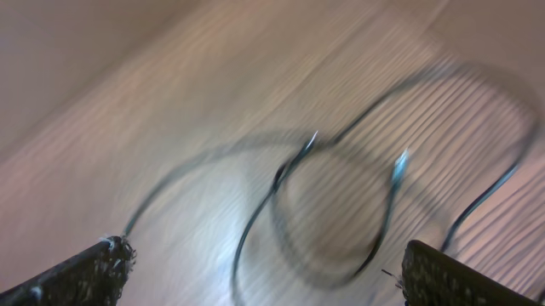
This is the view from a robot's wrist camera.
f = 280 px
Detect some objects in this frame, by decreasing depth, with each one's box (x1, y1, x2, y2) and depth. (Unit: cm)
1. black cable: [123, 64, 540, 305]; 29.6 cm
2. black cable: [273, 150, 408, 290]; 26.1 cm

